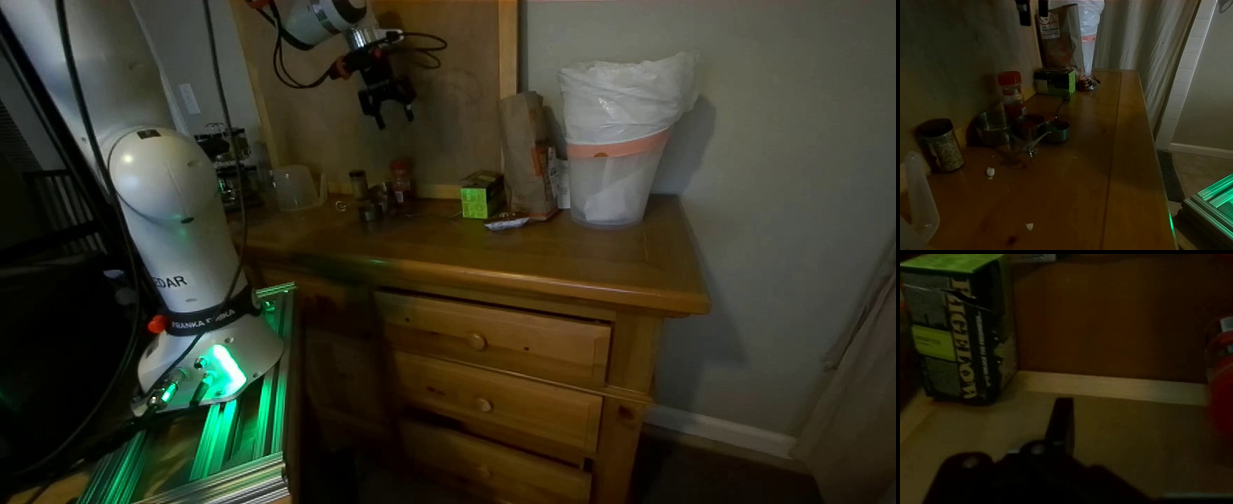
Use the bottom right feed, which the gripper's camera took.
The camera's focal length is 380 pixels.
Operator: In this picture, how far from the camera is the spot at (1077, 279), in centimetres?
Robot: 38.3 centimetres.
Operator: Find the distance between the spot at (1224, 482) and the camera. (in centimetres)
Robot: 28.8 centimetres.
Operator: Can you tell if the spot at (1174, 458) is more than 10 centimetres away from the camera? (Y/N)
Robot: Y.
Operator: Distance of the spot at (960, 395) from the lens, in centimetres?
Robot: 38.1 centimetres.
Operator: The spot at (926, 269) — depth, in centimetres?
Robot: 32.7 centimetres.
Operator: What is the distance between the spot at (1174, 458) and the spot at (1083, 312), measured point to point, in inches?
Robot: 7.0 inches.
